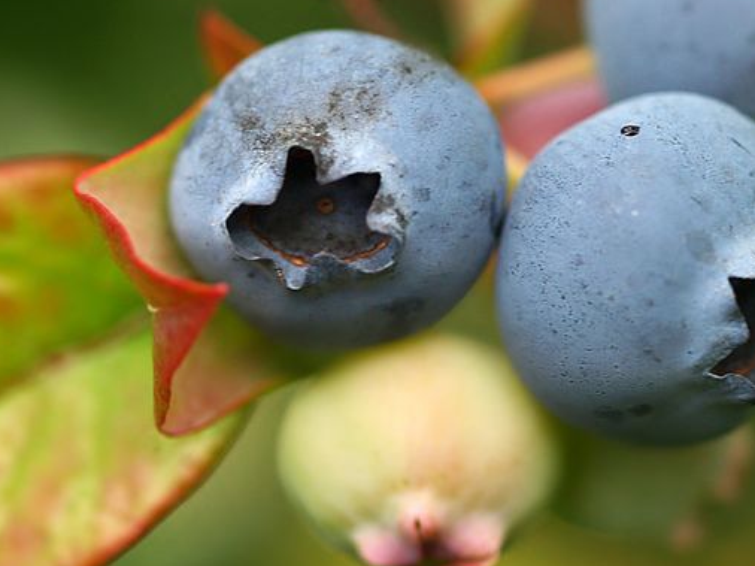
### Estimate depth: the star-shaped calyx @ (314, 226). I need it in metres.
About 0.093m

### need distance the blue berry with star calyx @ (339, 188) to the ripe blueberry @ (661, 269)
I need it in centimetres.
About 1.4cm

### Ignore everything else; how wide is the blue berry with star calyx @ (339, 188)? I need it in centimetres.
About 1.4cm

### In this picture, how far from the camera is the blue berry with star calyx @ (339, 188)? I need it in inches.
About 3.6in

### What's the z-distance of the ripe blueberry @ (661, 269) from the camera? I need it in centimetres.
About 9.1cm

